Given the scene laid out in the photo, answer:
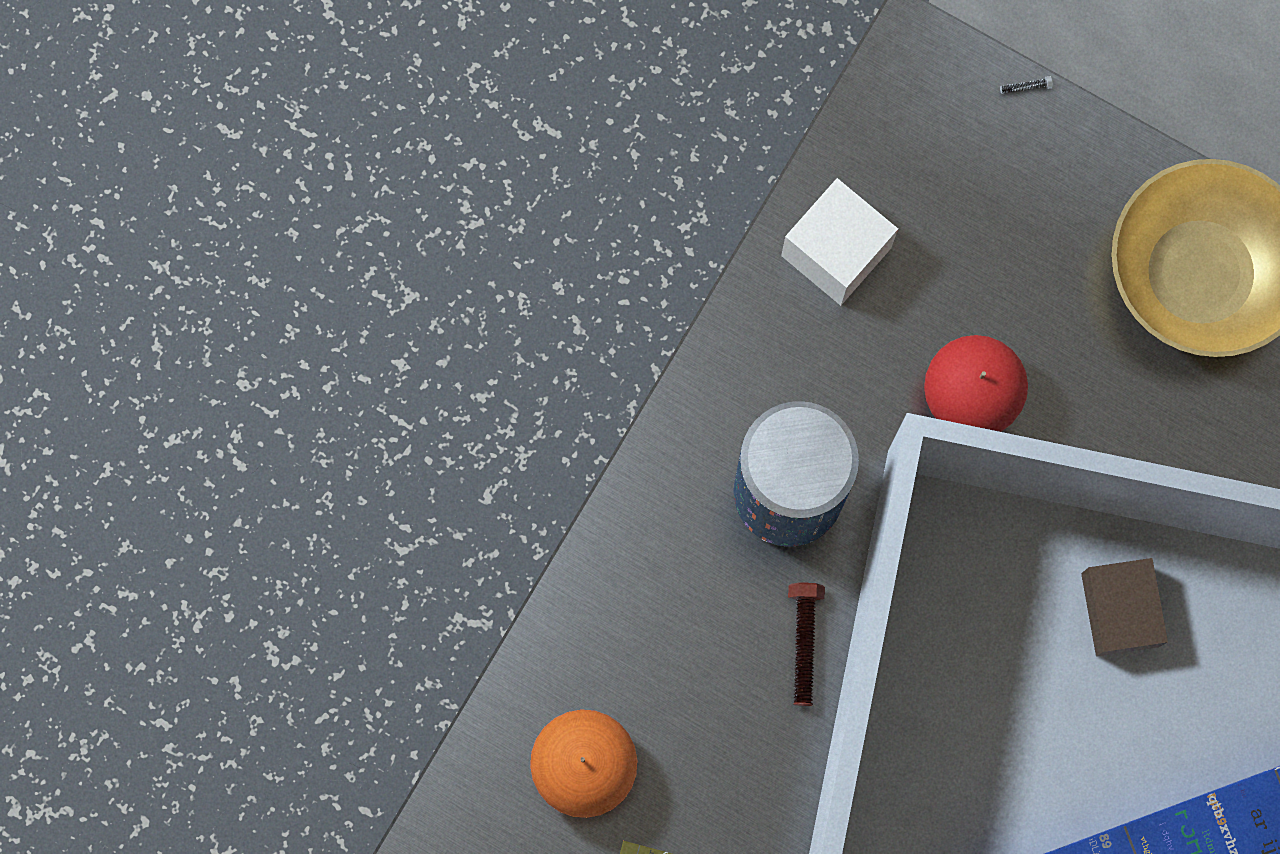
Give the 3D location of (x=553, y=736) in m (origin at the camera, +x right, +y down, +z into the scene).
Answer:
(-0.049, 0.177, 1.593)

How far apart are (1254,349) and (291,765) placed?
99.2 cm

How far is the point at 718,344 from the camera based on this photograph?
5.531 ft

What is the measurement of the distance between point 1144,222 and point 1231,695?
0.945 ft

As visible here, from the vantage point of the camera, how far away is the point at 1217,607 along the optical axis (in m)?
1.654

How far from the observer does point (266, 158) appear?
2.411m

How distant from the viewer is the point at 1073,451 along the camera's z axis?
1.552 meters

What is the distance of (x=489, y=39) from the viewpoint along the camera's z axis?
2.431 m

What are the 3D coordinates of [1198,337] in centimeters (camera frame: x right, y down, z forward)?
(33.5, -5.4, 167.2)

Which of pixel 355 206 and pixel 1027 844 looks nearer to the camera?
pixel 1027 844

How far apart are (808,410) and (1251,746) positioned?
1.120ft

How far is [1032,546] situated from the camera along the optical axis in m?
1.660

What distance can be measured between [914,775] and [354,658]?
803mm

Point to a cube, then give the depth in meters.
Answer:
[839, 241], 1.649 meters

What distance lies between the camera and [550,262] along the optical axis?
239.4cm

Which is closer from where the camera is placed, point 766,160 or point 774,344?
point 774,344

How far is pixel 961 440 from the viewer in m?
1.553
